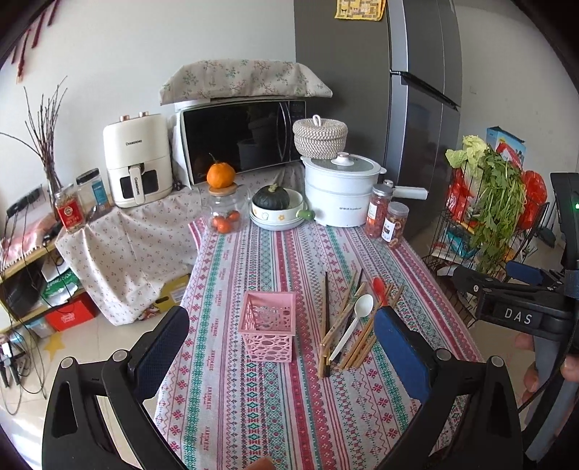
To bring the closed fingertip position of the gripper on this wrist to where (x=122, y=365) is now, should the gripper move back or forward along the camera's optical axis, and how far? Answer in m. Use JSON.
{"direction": "back", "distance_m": 0.073}

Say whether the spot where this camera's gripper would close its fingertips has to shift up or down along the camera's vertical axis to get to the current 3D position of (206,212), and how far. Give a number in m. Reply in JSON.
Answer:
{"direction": "up", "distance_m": 0.128}

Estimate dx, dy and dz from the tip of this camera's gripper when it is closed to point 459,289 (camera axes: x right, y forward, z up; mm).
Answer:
(148, 9, -3)

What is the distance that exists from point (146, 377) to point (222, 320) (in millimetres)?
361

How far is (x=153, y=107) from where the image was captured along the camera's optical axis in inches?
26.87

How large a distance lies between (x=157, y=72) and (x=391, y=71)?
912 mm

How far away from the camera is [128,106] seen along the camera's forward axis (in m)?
0.611

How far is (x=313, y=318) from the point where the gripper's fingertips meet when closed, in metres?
0.301

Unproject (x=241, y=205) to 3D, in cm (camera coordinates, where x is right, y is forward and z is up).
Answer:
(-12.7, 66.3, 11.7)

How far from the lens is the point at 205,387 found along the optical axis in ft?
0.943

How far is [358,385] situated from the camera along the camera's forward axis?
285mm

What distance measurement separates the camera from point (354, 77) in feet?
2.190

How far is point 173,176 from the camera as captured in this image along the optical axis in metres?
0.700

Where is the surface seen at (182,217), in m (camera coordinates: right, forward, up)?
(-0.354, 0.725, 0.095)

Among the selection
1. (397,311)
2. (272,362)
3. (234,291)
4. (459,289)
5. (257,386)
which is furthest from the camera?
(234,291)

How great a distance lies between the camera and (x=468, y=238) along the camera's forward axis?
1.530 ft

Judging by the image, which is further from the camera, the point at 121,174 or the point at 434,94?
the point at 434,94

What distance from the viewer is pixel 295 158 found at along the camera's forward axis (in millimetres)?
828

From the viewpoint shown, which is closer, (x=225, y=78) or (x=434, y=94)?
(x=225, y=78)

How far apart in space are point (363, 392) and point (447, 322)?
0.785 ft

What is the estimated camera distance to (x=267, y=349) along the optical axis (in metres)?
0.305

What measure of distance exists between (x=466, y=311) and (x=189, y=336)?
744 millimetres

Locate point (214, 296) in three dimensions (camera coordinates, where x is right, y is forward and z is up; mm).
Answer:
(-145, 449, -111)

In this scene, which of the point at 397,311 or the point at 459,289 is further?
the point at 397,311

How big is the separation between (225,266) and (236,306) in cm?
12.3

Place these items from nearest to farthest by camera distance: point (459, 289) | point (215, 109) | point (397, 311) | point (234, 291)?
point (459, 289) < point (397, 311) < point (234, 291) < point (215, 109)

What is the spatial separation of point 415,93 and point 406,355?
874mm
